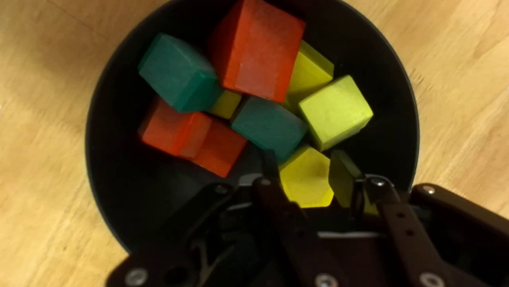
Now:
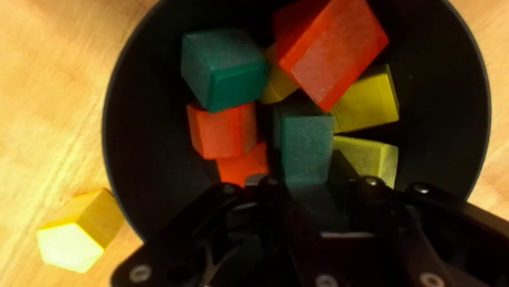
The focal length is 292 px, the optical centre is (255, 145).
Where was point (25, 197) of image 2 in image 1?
[28, 250]
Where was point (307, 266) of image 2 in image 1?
on the gripper
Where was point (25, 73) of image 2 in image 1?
[34, 129]
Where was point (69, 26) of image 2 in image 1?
[77, 85]
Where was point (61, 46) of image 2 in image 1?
[69, 102]
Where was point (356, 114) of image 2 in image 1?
moved
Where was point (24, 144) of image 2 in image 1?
[29, 196]
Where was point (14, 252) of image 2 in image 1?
out of view
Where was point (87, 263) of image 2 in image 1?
out of view
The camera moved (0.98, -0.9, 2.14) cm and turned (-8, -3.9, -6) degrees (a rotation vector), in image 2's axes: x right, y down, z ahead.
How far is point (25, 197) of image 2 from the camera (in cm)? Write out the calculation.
Same point in image 1: (28, 250)
Lens distortion: small
Corrected for the turn = (28, 250) rotated by (8, 3.9, 6) degrees = (58, 181)
Disparity in x = 58 - 25 = 33 px
Pixels from centre = 58 - 255 = -197 px
Depth = (focal length × move right - pixels from centre × move ahead) / disparity = (292 × 0.98 - (-197) × 2.14) / 33 = (286.16 - (-421.58)) / 33 = 707.74 / 33 = 21.4 cm
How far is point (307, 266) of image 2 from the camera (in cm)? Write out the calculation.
Same point in image 1: it moves with the camera, so can't triangulate
Depth by eye ≈ 7.2 cm
